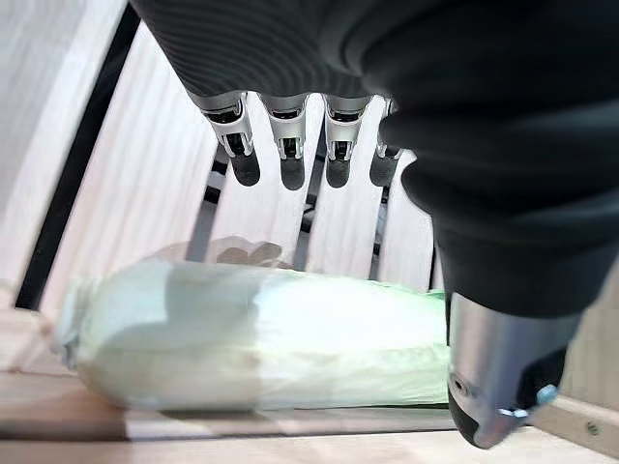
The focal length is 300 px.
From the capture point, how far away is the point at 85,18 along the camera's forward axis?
18.8cm

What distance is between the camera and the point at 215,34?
6.5cm

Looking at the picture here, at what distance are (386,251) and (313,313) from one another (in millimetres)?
154

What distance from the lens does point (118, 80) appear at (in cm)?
19.6

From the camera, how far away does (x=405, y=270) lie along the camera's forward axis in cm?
28.9

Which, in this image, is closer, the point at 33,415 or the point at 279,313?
the point at 33,415

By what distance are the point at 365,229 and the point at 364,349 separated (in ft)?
0.468

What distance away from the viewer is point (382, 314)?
0.161 meters

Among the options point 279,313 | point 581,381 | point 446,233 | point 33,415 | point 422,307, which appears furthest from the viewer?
point 581,381

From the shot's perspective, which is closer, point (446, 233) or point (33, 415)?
point (446, 233)

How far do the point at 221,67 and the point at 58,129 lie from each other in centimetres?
16.8

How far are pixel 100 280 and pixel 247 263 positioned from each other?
0.089 m

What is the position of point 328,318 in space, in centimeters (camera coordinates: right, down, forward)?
(0.6, 3.4, 14.6)

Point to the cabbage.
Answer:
(260, 339)

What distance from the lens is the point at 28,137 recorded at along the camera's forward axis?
0.174 m

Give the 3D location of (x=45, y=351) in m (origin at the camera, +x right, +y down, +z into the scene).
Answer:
(-0.119, 0.045, 0.133)

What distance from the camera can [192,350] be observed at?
0.378ft

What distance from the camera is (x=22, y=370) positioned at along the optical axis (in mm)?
119
